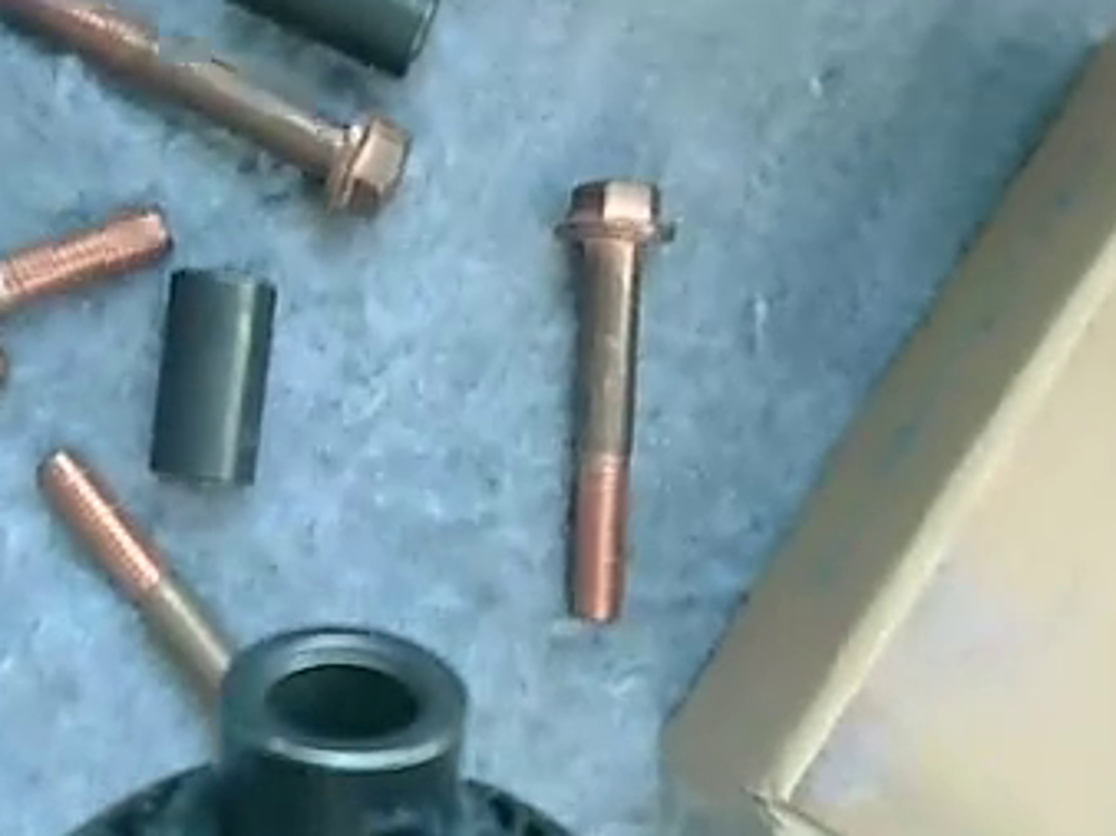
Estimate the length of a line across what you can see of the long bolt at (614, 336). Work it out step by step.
Physical span ≈ 7.3 cm
Opposite edges: (614, 183), (614, 616)
Apparent span = 616 − 183 = 433 px
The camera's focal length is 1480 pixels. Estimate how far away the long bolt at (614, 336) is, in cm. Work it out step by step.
Depth = focal length × physical span / apparent span = 1480 × 7.3 / 433 = 25.0 cm
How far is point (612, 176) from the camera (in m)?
0.263
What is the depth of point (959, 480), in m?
0.215
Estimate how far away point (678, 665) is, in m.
0.267
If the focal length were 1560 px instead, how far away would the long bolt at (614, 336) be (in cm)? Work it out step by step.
Depth = focal length × physical span / apparent span = 1560 × 7.3 / 433 = 26.3 cm
